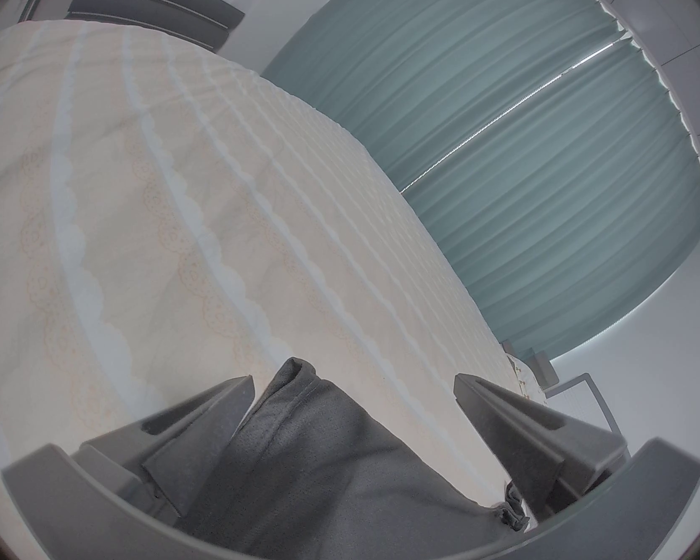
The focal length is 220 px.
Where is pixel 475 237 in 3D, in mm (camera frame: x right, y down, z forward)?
(795, -265, 1257)

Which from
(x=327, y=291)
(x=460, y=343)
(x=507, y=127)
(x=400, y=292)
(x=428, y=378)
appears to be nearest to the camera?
(x=327, y=291)

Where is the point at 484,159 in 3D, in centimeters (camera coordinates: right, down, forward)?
(81.1, -72.1, 107.9)

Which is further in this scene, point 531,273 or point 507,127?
point 531,273

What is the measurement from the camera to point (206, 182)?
0.154m

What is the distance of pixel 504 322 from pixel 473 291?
14.22 inches

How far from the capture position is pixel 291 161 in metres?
0.297

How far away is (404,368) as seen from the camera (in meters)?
0.234

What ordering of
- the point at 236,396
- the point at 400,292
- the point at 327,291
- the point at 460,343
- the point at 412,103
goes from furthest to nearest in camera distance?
the point at 412,103 → the point at 460,343 → the point at 400,292 → the point at 327,291 → the point at 236,396

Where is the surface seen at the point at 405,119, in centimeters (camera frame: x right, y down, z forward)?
(35.3, -101.3, 116.8)

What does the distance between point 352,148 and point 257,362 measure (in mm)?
849

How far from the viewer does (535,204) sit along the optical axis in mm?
1042

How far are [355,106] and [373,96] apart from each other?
0.145 metres

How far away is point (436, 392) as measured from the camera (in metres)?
0.259

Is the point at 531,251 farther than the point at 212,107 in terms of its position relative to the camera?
Yes

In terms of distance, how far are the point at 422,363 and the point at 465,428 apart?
5.32 inches

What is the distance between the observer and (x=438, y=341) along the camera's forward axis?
0.356m

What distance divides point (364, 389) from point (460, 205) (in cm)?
136.8

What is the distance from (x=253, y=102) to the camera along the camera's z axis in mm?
314

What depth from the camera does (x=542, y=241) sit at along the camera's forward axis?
109.2 centimetres

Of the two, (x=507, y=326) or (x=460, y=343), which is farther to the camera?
(x=507, y=326)

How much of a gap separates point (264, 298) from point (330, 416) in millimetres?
89

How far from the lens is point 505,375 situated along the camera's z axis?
2.474ft
